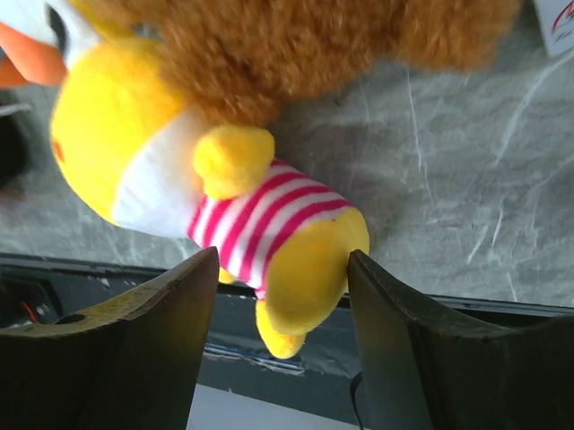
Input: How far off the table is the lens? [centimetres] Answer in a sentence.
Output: The camera is 18.6 cm above the table.
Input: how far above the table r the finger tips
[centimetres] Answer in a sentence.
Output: The fingertips are 7.4 cm off the table.
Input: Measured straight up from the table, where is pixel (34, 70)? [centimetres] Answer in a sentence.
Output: Pixel (34, 70) is 3.2 cm above the table.
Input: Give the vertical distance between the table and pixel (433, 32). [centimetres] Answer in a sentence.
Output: Measured up from the table, pixel (433, 32) is at 4.6 cm.
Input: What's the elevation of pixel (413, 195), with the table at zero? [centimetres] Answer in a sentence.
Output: Relative to the table, the height of pixel (413, 195) is 0.0 cm.
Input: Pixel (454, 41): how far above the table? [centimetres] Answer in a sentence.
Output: Pixel (454, 41) is 4.3 cm above the table.
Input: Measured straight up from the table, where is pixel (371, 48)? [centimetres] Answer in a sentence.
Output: Relative to the table, the height of pixel (371, 48) is 5.1 cm.
